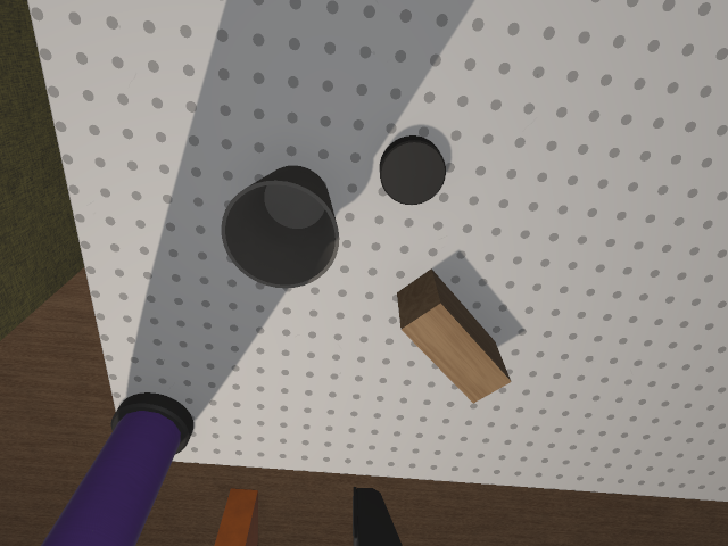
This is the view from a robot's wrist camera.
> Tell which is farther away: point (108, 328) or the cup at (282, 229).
Point (108, 328)
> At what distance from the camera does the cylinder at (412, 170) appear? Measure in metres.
0.384 metres
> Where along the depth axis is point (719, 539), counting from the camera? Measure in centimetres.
201.7 centimetres
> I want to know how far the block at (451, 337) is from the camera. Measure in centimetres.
41.5 centimetres
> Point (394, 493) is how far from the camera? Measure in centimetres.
187.2 centimetres
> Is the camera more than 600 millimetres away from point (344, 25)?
No
